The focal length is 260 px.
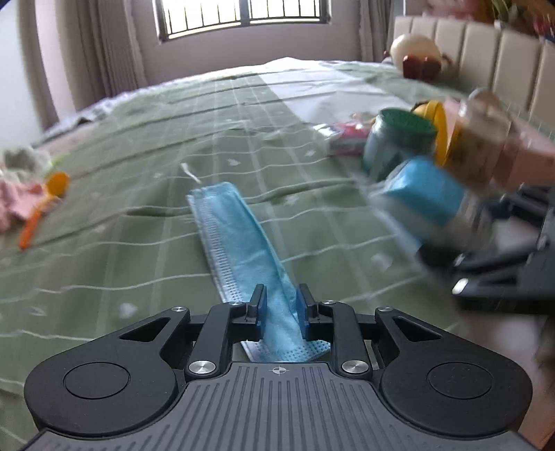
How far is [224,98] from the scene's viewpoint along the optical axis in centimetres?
58.7

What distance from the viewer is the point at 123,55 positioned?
1369 mm

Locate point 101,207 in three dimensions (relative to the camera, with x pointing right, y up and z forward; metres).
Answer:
(-0.210, 0.027, 0.257)

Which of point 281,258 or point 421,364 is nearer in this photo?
point 421,364

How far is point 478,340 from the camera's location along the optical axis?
0.124 m

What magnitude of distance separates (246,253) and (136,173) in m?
0.232

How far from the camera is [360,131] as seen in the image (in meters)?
0.304

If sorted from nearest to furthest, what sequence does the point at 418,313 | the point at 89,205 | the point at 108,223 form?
the point at 418,313, the point at 108,223, the point at 89,205

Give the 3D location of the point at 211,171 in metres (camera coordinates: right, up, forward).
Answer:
(-0.078, 0.069, 0.294)

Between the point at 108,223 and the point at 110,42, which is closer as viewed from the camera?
the point at 108,223

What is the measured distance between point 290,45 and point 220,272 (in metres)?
2.145

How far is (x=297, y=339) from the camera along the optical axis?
0.133m

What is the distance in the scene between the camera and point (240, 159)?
12.36 inches

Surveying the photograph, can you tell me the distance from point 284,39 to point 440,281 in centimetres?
215.7

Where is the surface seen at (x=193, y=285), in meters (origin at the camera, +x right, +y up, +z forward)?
(-0.062, -0.040, 0.179)

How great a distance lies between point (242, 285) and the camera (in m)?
0.168

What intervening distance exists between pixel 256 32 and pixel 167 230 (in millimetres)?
2058

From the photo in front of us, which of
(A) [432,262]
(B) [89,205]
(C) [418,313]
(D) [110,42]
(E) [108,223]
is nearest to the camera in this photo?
(C) [418,313]

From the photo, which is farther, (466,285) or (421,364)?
(466,285)

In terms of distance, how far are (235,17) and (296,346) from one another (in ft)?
7.397

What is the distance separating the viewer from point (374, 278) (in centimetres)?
17.4

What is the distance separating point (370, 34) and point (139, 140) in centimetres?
209.2

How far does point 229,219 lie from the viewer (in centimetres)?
21.2
